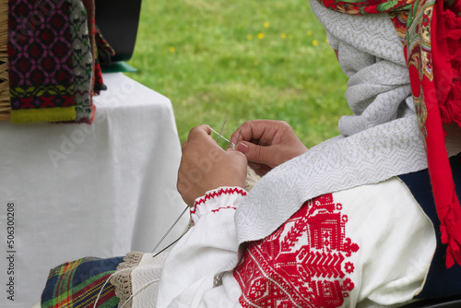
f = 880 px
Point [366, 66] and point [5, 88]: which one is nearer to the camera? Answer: point [366, 66]
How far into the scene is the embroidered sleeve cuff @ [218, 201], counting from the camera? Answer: 1.21 meters
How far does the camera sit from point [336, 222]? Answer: 1.04 meters
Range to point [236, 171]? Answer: 1.25 meters
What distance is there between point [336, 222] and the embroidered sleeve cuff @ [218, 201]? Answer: 0.22 meters
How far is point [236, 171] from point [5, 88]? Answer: 0.50 meters
